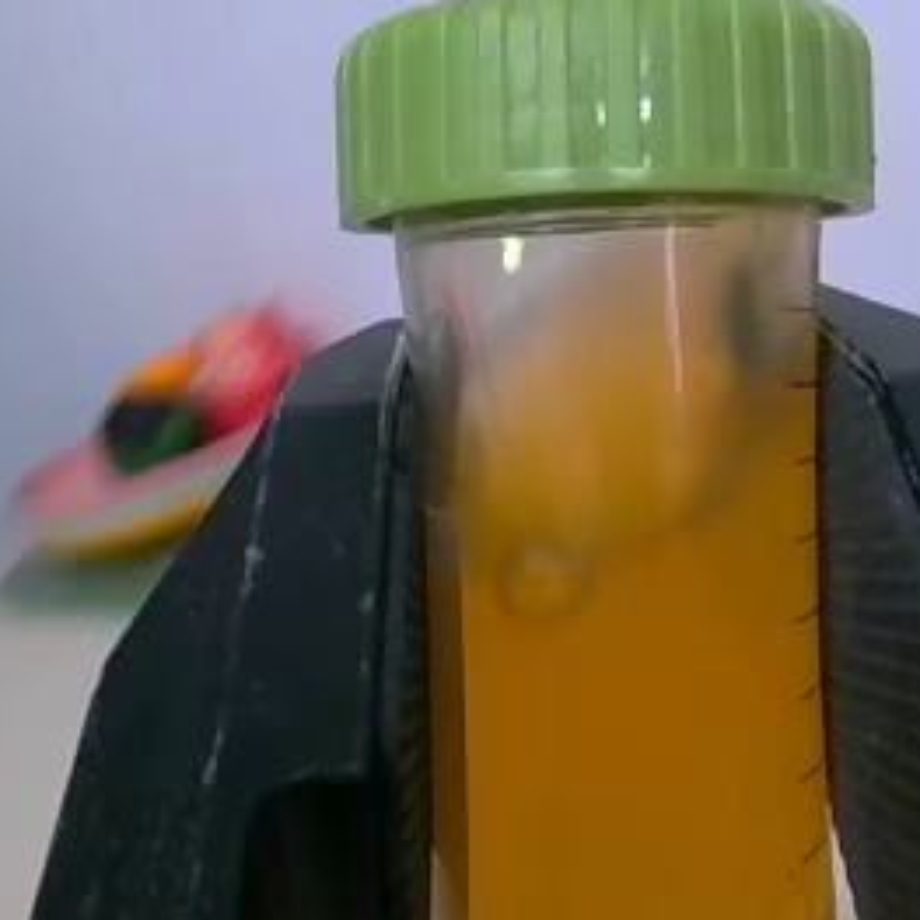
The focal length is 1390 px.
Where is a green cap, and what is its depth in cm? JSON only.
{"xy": [557, 89], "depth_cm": 7.6}
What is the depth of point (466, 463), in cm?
8.2
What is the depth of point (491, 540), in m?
0.081
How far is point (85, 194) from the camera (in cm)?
90.3
